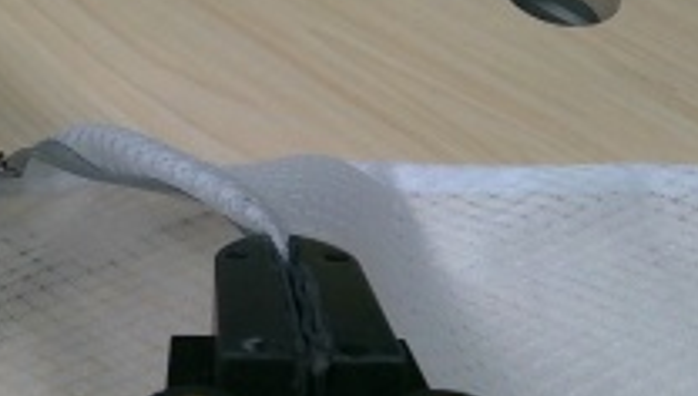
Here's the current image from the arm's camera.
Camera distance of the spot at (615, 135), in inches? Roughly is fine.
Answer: Depth: 11 inches.
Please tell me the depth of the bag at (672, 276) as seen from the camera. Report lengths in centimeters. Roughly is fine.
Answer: 25 centimeters, roughly.
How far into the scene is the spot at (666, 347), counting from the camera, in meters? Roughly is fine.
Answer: Around 0.23 meters.
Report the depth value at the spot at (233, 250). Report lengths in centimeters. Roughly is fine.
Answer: That's 11 centimeters.
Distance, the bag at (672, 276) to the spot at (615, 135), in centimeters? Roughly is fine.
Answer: approx 6 centimeters
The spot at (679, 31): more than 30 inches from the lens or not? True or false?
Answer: false
